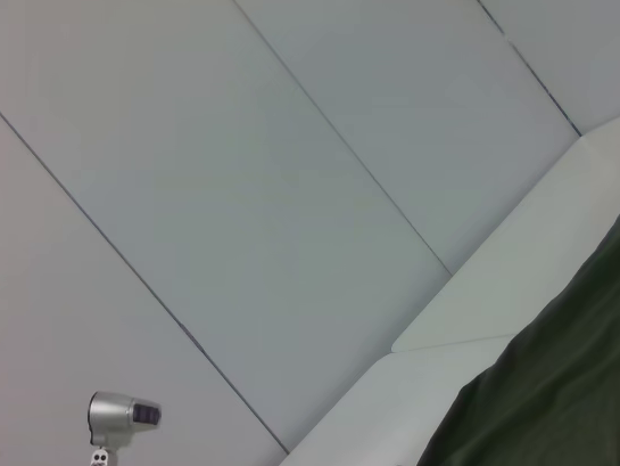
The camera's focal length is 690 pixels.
So how far away from us is the spot at pixel [271, 119] in this picture in inches? Round it. Just the number.
41
Estimate the real-world distance between the spot at pixel [576, 319] and the spot at pixel [310, 454]. Answer in inches. Round it. Just the number.
15
Report the depth value at the spot at pixel [514, 5]. Answer in inches. Round it. Just the number.
47
What's the depth to the spot at pixel [310, 454] in inches? Round it. Just the number.
35
Could you estimate how far the spot at pixel [94, 123] is from the camera in inches? Round it. Just the number.
37
Estimate the distance between the camera and the spot at pixel [17, 449]. Answer in inches. Round it. Just the number.
33
farther from camera: the spot at pixel [366, 284] or the spot at pixel [576, 319]?
spot at pixel [366, 284]
Report the point-to-point distance between the spot at pixel [366, 284] and the spot at pixel [271, 119]. Answer in inches. Round it. Just the number.
12
